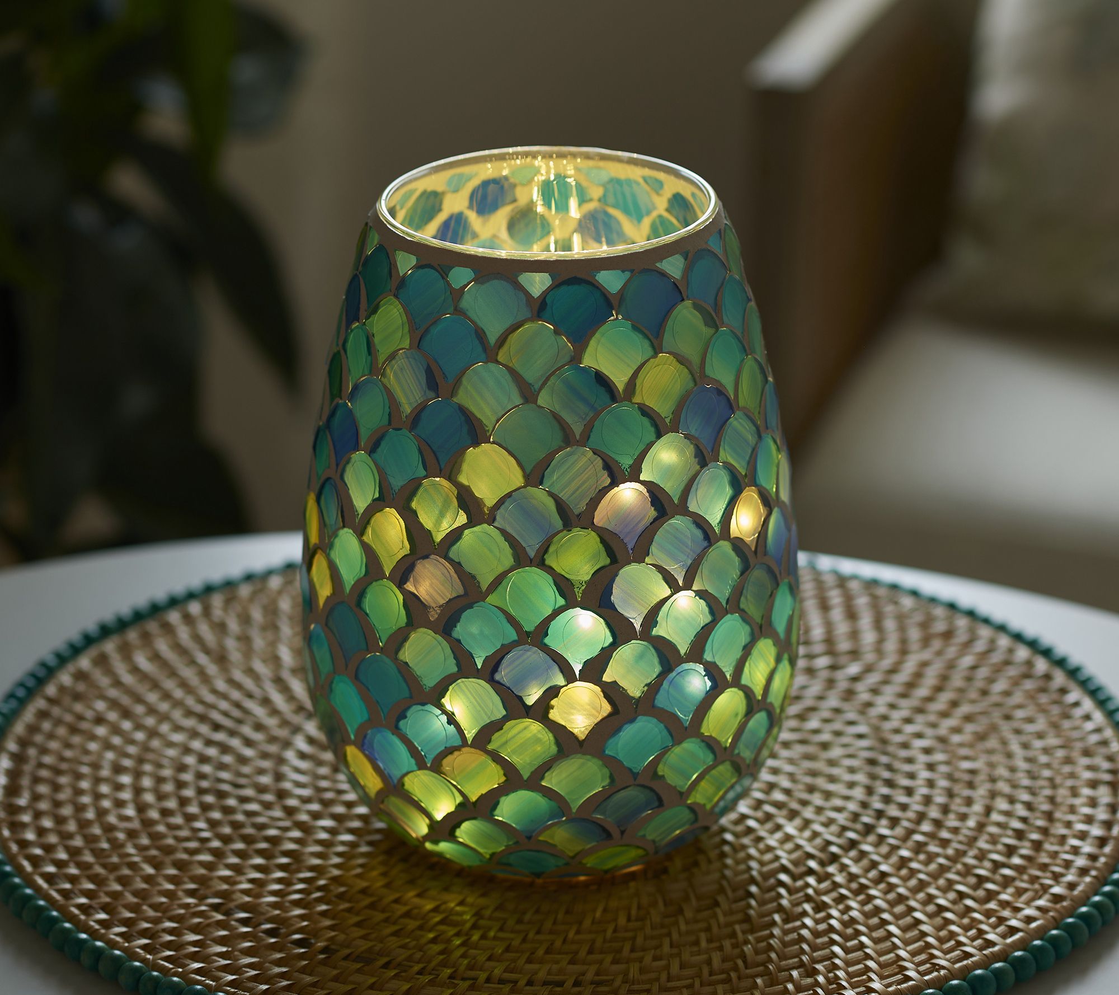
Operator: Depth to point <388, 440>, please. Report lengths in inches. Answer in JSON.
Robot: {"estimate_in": 22.9}
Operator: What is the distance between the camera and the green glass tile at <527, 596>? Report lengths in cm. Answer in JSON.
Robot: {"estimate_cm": 57.5}
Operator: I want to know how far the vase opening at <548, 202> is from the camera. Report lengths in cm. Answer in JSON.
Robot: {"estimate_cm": 66.8}
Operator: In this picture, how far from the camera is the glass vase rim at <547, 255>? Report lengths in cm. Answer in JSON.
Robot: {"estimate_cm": 56.2}
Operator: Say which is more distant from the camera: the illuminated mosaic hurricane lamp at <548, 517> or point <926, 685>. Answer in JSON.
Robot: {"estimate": "point <926, 685>"}
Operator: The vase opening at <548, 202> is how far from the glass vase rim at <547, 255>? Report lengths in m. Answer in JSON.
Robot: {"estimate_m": 0.110}
